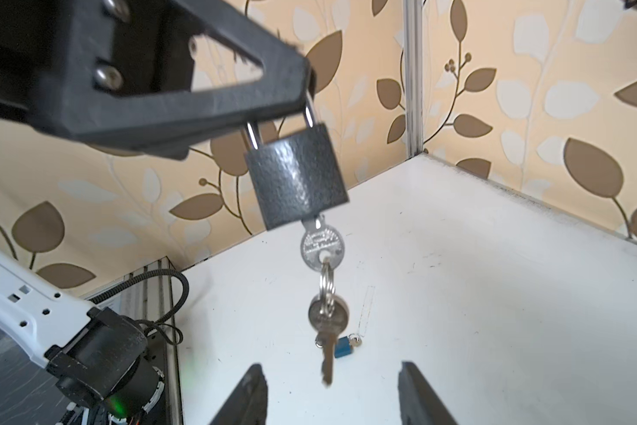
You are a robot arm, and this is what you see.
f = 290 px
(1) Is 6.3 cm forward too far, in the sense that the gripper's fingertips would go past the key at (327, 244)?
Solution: Yes.
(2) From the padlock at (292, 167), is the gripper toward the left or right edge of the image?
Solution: Right.
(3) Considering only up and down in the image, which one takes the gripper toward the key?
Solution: Up.
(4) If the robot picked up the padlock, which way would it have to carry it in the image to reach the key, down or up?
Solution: Down.
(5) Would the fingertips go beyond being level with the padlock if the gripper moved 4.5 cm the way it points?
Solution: Yes.
